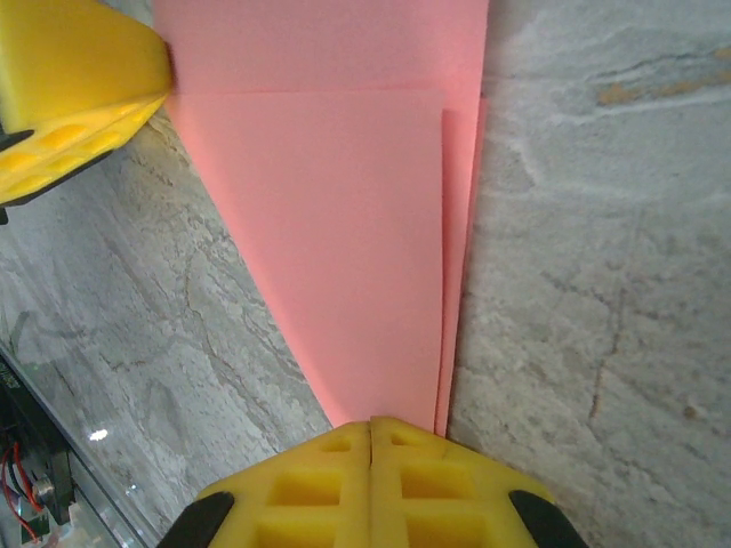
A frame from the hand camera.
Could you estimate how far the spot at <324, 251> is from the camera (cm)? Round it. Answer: 9 cm
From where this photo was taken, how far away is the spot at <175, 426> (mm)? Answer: 162 mm
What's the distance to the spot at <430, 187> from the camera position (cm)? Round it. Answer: 7 cm
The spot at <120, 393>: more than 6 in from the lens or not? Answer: yes
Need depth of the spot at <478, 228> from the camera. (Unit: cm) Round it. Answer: 7 cm
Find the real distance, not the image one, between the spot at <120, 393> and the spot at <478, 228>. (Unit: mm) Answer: 183 mm
